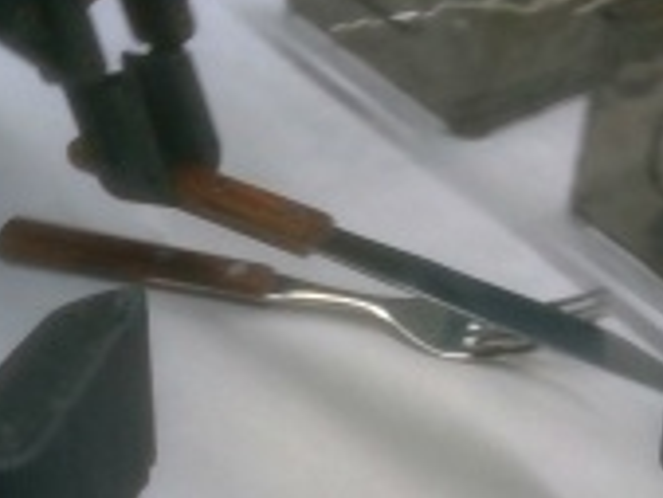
Find the distance between point <17, 331> and the camera. (in mm) Answer in JSON.
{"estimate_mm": 272}
Find the distance between point <52, 217> and the camera. (in mm) Answer in JSON.
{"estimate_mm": 315}
which is deeper point <394, 362> or point <225, 88>
Answer in JSON.
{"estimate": "point <225, 88>"}
I need the actual distance from point <17, 331> to point <394, 362>, not the on-screen one. (in mm) Answer in JSON.
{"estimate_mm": 120}
